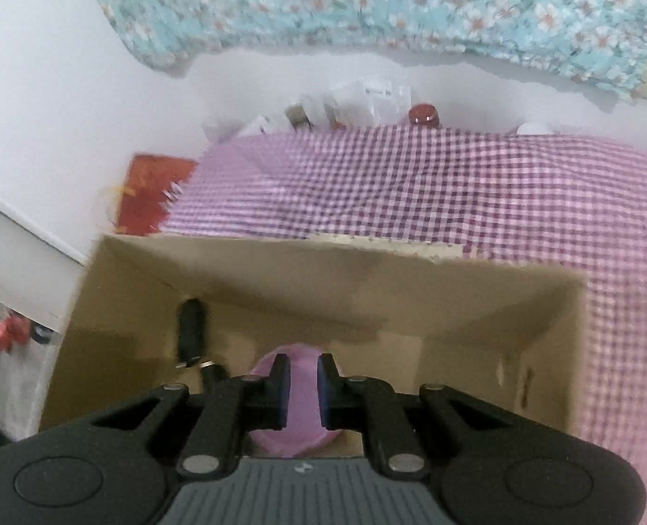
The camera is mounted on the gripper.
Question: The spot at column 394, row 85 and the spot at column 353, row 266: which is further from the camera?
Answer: I'd go with the spot at column 394, row 85.

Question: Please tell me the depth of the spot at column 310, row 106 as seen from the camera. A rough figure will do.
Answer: About 34 inches.

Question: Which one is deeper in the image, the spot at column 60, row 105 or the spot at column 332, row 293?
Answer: The spot at column 60, row 105 is farther.

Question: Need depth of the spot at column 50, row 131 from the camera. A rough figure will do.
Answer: Looks like 23 inches.

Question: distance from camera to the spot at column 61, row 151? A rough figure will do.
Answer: Its depth is about 24 inches.

